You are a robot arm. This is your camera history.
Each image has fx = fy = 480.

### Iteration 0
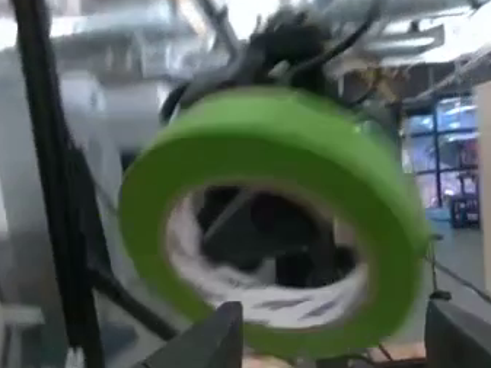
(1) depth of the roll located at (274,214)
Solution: 23.9cm.

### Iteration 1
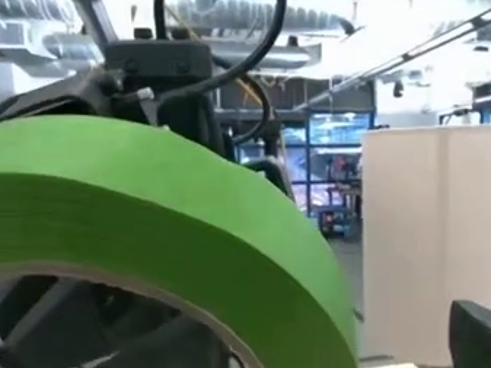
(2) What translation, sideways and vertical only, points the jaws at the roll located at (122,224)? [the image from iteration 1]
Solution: Left by 3.9cm, then up by 3.0cm.
